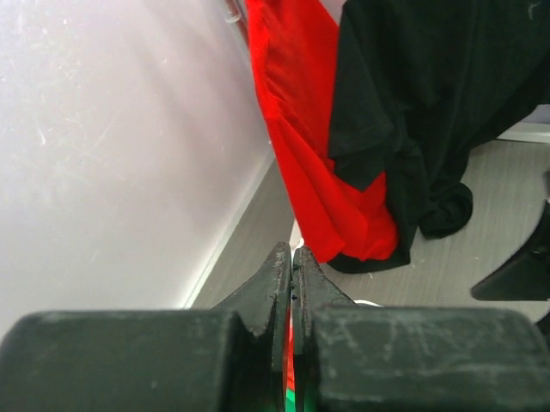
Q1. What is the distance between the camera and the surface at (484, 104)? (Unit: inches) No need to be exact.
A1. The camera is 20 inches from the surface at (484, 104).

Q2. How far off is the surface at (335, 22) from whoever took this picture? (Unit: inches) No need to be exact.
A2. Roughly 26 inches from the viewpoint.

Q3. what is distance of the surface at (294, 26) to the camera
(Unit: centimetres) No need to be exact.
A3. 53 centimetres from the camera.

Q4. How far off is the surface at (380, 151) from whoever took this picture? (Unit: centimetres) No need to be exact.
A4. Roughly 43 centimetres.

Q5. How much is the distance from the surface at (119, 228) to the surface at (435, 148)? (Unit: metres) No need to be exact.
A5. About 0.49 metres.

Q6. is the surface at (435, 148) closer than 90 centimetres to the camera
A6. Yes.

